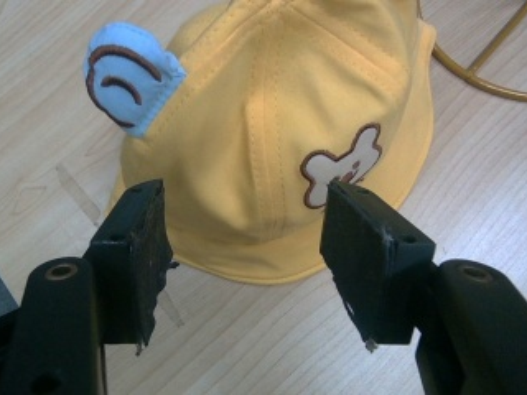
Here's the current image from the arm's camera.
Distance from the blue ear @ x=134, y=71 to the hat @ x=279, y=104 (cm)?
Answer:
6.2 cm
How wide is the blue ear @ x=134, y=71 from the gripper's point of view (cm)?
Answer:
Probably around 3.7 cm.
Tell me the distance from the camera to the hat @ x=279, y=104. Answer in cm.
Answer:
I'd estimate 15.4 cm.
